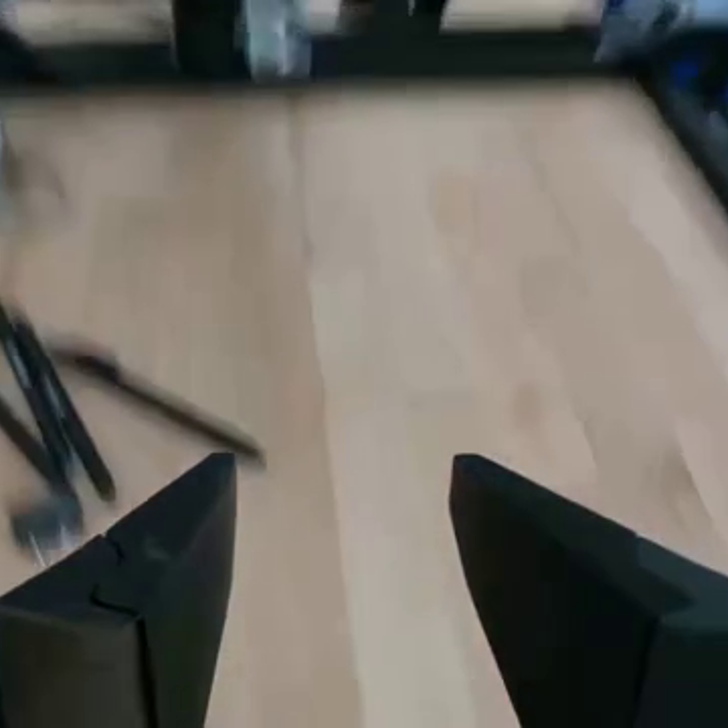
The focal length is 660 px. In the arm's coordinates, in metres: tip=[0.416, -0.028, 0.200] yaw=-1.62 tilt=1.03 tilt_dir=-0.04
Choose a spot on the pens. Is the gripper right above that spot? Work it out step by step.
Pens: at (37, 415)
Going straight down, the gripper lands at: (310, 720)
Gap right in the picture ≈ -0.142 m
Gap up in the picture ≈ 0.142 m
Picture right, in the arm's axes = (cos(yaw), sin(yaw)) = (cos(-1.62), sin(-1.62)) = (-0.049, -0.999)
Picture up, in the arm's axes = (-sin(yaw), cos(yaw)) = (0.999, -0.049)
Move = gap right × picture right + gap up × picture up = -0.142 × (-0.049, -0.999) + 0.142 × (0.999, -0.049) = (0.149, 0.135) m
Target = tip + move = (0.416, -0.028) + (0.149, 0.135) = (0.565, 0.107) m
Distance to move = √(0.149² + 0.135²) = 0.201 m
Lined up (within 0.02 m)? 0.201 ≥ 0.02, so no
